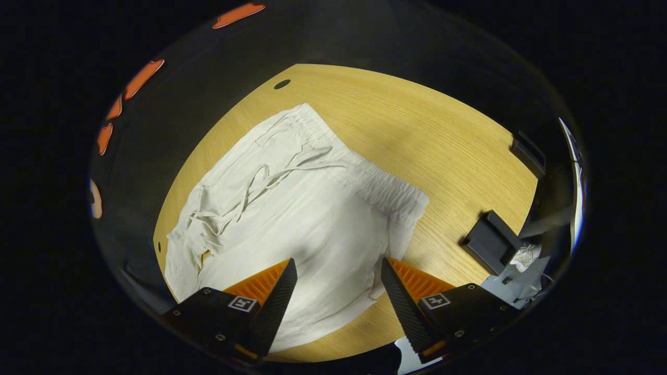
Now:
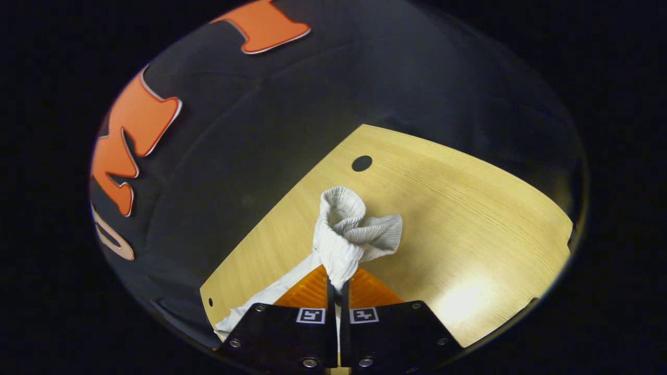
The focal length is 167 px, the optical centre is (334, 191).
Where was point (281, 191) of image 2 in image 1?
[218, 116]
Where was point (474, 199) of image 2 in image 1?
[389, 94]
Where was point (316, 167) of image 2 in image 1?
[252, 94]
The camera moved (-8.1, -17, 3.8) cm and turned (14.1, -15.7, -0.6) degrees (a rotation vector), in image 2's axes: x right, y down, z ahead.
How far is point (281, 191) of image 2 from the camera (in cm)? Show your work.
In image 1: (218, 116)
Lens distortion: too large to triangulate
Depth ~ 50.3 cm
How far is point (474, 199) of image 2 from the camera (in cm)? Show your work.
In image 1: (389, 94)
Lens distortion: too large to triangulate
Depth ~ 23.7 cm
